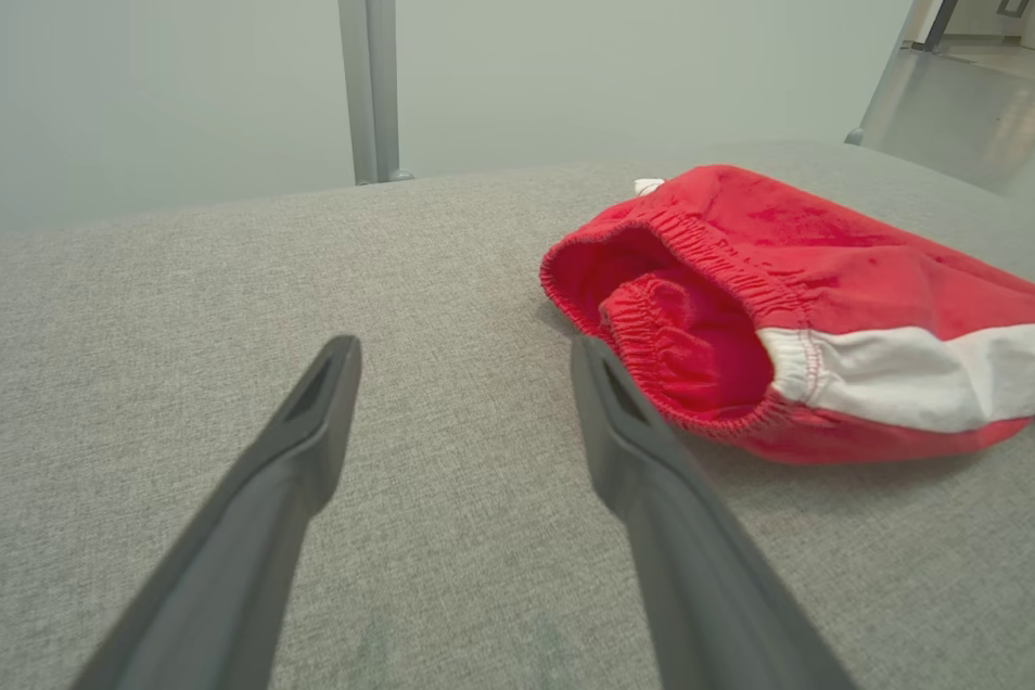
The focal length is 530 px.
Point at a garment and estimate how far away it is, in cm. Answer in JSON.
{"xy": [827, 343], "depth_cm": 16.0}
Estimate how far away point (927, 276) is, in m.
0.20
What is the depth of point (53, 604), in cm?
15.2
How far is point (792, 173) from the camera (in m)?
0.45
